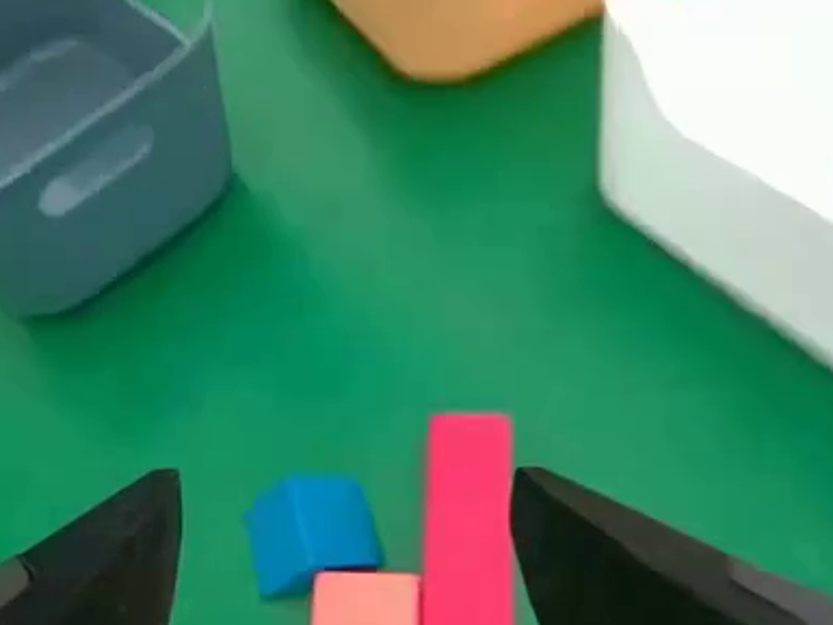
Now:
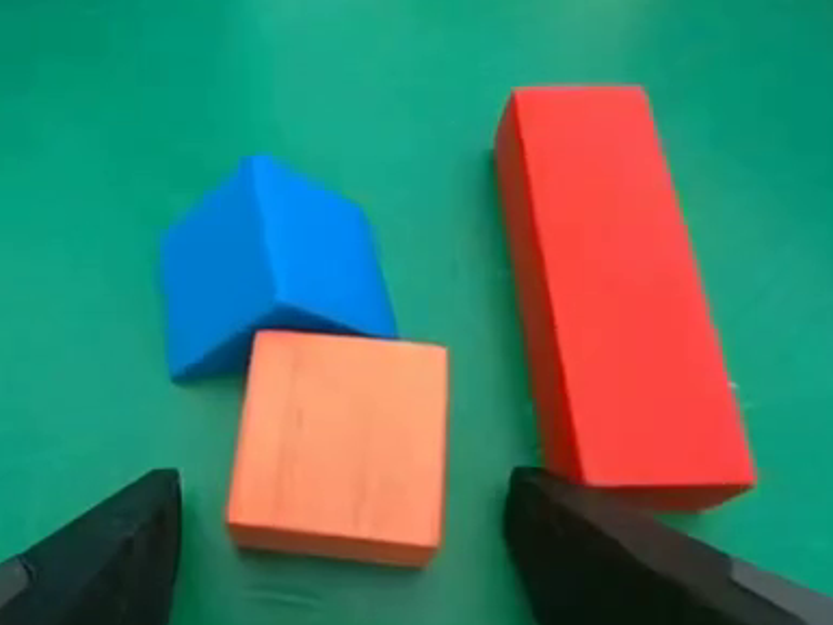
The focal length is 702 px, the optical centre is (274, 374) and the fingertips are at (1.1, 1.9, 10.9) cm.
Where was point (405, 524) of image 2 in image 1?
out of view
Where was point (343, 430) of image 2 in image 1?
out of view
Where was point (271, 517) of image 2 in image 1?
out of view
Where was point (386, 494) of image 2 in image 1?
out of view
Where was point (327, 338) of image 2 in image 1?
[356, 574]
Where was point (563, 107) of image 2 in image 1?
[459, 426]
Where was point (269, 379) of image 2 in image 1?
[325, 596]
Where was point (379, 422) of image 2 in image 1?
[381, 622]
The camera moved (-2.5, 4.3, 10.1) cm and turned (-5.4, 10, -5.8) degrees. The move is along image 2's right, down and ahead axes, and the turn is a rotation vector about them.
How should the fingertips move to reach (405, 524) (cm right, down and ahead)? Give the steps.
Same point in image 1: out of view, so can't triangulate
Estimated depth: about 9.2 cm
Right of the camera = (x - centre x) * depth / focal length = (405 - 274) * 9.2 / 702 = 1.7 cm
Down from the camera = (y - centre y) * depth / focal length = (524 - 374) * 9.2 / 702 = 2.0 cm
From the fingertips = (right, down, depth) - fingertips = (1.7, 2.0, 9.2) - (1.1, 1.9, 10.9) = (0.6, 0.1, -1.7) cm
Is that point where the fingertips would close? yes
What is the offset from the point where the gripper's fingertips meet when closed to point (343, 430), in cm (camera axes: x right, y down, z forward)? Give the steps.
Same point in image 1: out of view, so can't triangulate
Estimated depth: about 9.8 cm
Right of the camera = (x - centre x) * depth / focal length = (343 - 274) * 9.8 / 702 = 1.0 cm
Down from the camera = (y - centre y) * depth / focal length = (430 - 374) * 9.8 / 702 = 0.8 cm
From the fingertips = (right, down, depth) - fingertips = (1.0, 0.8, 9.8) - (1.1, 1.9, 10.9) = (-0.1, -1.1, -1.1) cm
Is that point where the fingertips would close? maybe
